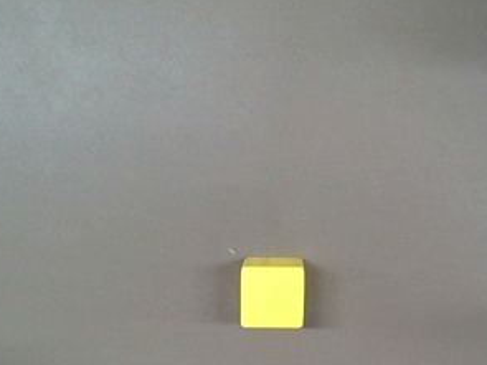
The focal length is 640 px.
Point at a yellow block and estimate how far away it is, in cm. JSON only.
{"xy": [271, 279], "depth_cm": 50.3}
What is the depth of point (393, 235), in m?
0.546
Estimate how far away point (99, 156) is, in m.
0.541
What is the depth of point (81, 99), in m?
0.535
